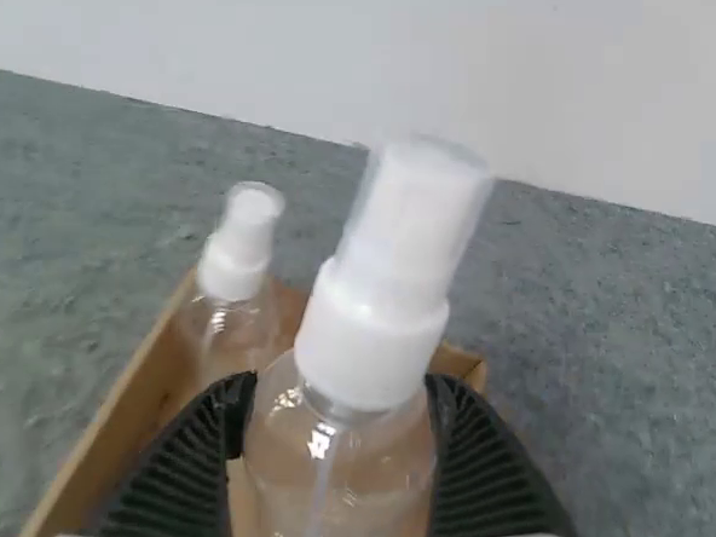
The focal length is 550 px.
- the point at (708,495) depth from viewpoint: 15.1 in.
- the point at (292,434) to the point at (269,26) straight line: 17.4 in.
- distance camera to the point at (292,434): 4.3 in.
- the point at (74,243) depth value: 17.3 in.
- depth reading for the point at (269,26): 18.6 in.
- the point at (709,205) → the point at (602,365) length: 9.8 in.
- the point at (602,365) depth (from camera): 17.1 in.
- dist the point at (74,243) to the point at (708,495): 19.9 in.
